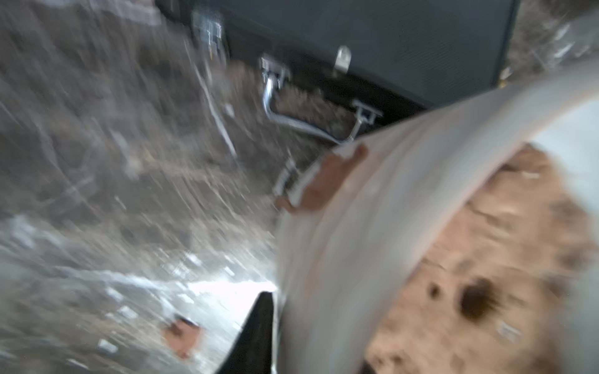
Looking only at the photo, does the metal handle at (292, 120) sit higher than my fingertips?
yes
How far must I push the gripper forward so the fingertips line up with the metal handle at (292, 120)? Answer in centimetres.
15.6
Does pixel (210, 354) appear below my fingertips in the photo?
yes
